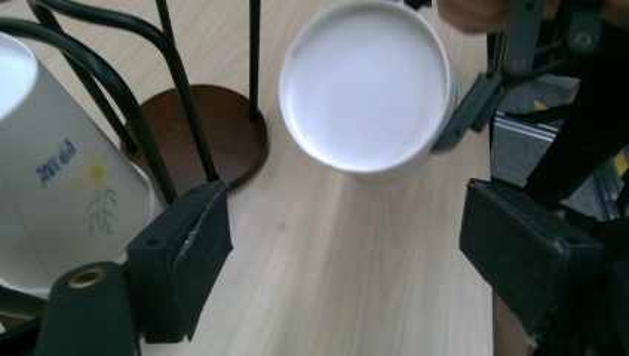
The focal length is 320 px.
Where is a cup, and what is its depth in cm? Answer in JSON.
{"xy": [370, 88], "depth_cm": 10.0}
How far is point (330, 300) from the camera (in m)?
0.200
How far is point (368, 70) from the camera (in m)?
0.099
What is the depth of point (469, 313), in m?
0.206
